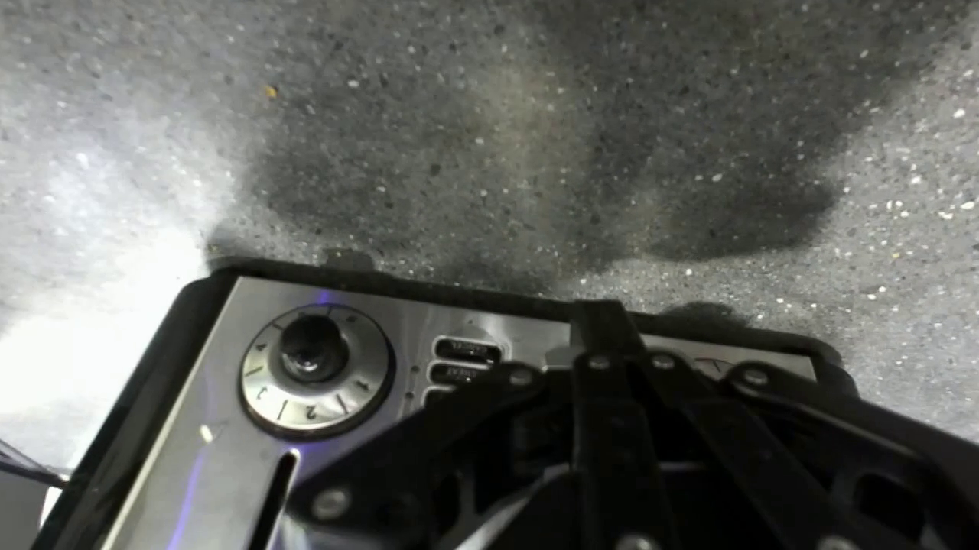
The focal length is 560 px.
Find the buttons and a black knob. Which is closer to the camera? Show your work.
Buttons: pixel (466, 351), depth: about 20.7 cm
Black knob: pixel (313, 347), depth: about 17.4 cm
Depths: 17.4 < 20.7
Closer to the camera: black knob
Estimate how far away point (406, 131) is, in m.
0.170
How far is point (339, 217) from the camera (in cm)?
20.2
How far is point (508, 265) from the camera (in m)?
0.216
